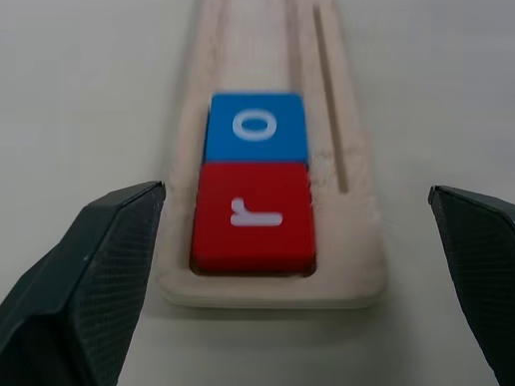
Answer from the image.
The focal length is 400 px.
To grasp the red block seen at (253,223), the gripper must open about 0.031 m.
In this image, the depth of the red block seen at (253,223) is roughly 0.105 m.
